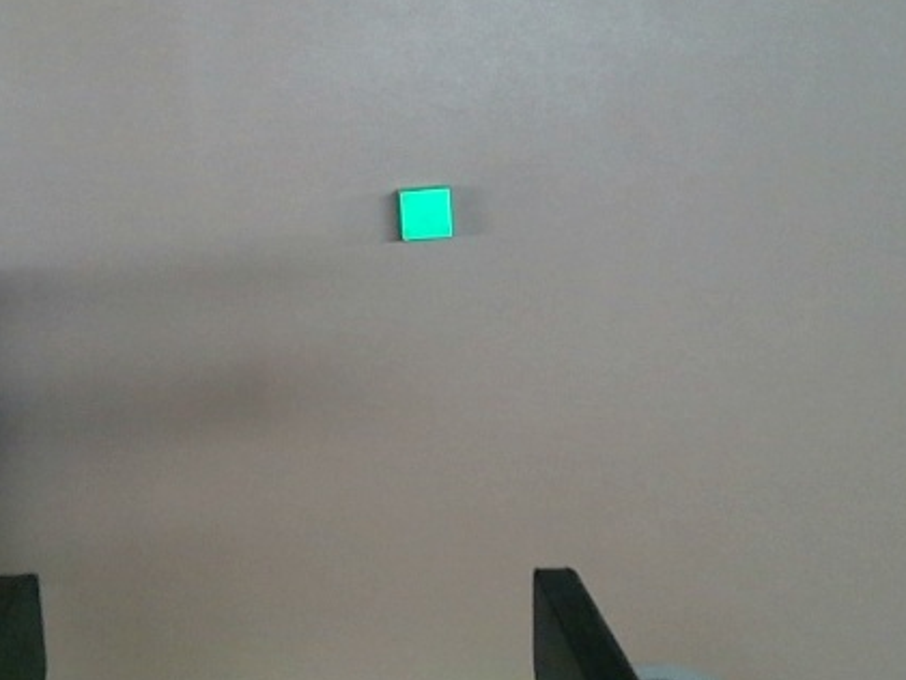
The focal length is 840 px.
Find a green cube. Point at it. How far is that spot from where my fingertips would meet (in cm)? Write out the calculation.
Where the fingertips would meet: at (290, 586), depth ≈ 16.4 cm
Green cube: at (422, 211), depth ≈ 59.5 cm
Ahead = object depth − fingertip depth = 59.5 − 16.4 = 43.1 cm
Right of the fingertips ≈ 6.6 cm
Down from the fingertips ≈ -11.0 cm
Total distance = √(ahead² + right² + down²) = √(43.1² + 6.6² + (-11.0)²) = 45.0 cm
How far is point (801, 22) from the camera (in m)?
0.60
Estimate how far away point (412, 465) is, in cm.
66.6
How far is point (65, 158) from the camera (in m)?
0.63
